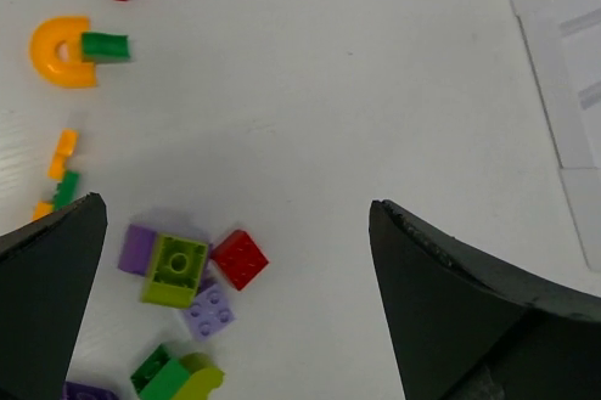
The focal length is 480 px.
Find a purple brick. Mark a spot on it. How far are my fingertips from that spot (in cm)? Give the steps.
Where the fingertips would meet: at (236, 206), depth ≈ 14.9 cm
Purple brick: at (209, 314), depth ≈ 33.6 cm
Forward = object depth − fingertip depth = 33.6 − 14.9 = 18.7 cm
Right of the fingertips ≈ -2.6 cm
Down from the fingertips ≈ 9.9 cm
Straight-line distance = √(forward² + right² + down²) = √(18.7² + (-2.6)² + 9.9²) = 21.3 cm
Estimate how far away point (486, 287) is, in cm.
8.0
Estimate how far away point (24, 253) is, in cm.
9.9
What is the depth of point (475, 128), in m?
0.477
